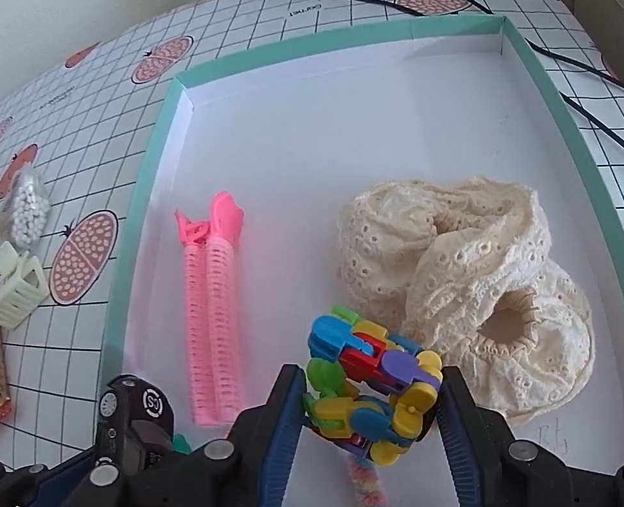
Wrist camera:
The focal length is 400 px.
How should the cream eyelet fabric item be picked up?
Gently pinch a fold of fabric
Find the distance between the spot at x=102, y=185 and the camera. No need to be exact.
26 centimeters
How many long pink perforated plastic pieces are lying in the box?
There are two long pink perforated pieces.
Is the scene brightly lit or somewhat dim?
Somewhat dim, with soft light
